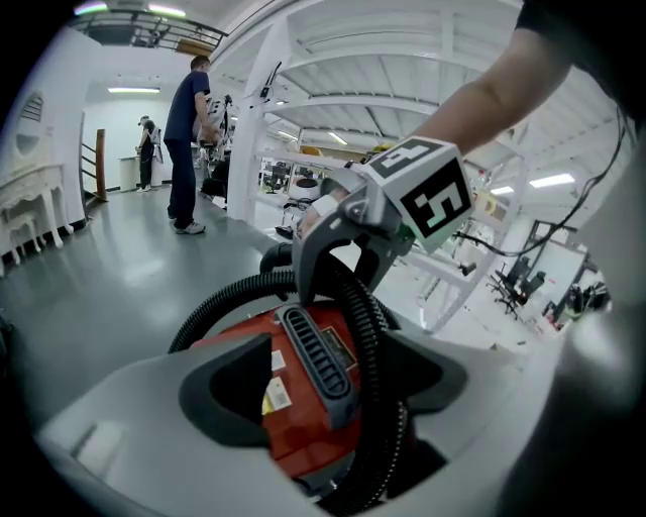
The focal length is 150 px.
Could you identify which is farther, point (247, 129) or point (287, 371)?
point (247, 129)

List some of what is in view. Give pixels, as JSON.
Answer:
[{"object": "hose", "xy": [377, 353]}]

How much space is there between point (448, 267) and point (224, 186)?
9.108 ft

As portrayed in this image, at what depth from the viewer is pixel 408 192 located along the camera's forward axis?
0.095m

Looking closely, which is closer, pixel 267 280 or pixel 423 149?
pixel 423 149

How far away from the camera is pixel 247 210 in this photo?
1.514 m

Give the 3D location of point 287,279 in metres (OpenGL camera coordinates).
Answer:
(-0.055, -0.028, -0.203)

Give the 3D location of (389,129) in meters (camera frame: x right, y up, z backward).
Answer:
(0.504, 1.063, -0.980)

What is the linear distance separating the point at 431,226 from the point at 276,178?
568.9cm

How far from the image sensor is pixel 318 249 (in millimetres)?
143

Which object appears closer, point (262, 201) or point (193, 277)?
point (193, 277)

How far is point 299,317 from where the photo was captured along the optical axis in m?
0.158

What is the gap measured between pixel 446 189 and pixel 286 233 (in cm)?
172.3

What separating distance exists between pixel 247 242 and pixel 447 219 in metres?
1.307

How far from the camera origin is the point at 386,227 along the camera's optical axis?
0.115 meters

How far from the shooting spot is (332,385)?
0.115 metres

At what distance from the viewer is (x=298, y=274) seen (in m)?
0.157

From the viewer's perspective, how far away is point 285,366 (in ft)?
0.429
